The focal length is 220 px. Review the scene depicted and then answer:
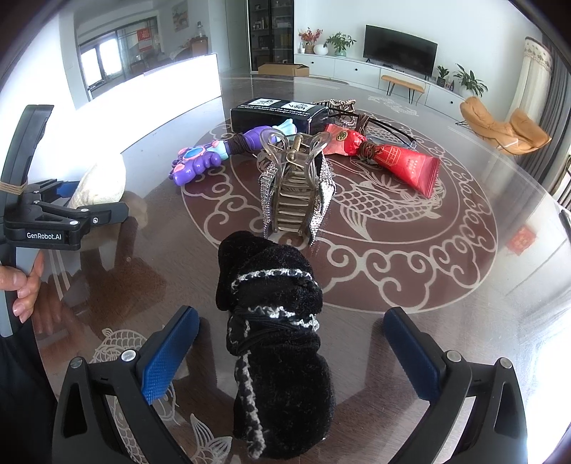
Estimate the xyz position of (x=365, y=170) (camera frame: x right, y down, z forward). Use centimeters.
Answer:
(7.4, -7.2, 19.5)

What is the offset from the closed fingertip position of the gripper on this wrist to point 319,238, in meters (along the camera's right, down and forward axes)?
(0.019, -0.041, 0.018)

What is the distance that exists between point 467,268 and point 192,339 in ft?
0.64

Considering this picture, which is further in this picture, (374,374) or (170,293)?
(170,293)

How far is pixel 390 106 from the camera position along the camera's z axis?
0.34 metres

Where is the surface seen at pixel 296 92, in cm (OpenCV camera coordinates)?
(1.5, -31.0, 36.7)

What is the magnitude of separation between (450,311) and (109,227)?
0.946 feet

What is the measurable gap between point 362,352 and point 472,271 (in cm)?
11.4

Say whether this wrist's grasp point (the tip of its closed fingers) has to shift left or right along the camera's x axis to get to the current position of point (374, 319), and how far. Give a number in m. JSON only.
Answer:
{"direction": "right", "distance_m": 0.048}

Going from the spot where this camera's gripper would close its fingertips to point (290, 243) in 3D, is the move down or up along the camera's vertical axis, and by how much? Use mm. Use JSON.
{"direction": "up", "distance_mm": 37}

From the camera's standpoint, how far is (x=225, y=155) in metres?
0.19

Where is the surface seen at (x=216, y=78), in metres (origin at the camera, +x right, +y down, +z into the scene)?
(-0.149, -0.339, 0.334)

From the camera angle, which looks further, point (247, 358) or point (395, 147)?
point (395, 147)

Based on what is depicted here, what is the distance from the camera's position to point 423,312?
11.4cm

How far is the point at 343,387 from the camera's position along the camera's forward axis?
0.302 feet

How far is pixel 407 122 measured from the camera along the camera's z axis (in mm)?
294

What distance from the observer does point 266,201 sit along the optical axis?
13.5 cm

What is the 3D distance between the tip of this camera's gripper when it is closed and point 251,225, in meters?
0.06

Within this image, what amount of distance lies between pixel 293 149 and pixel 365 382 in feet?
0.46

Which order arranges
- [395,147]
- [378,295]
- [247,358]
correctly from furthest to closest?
[395,147] → [378,295] → [247,358]

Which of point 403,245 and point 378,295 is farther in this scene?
point 403,245

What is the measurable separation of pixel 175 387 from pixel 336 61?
315.9cm

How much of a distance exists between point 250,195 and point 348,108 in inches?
7.69

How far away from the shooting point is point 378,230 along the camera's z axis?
0.15 m

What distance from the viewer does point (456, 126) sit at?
1.103 feet

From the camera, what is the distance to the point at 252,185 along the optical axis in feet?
0.59

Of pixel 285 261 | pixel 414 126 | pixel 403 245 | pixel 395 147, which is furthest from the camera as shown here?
pixel 414 126
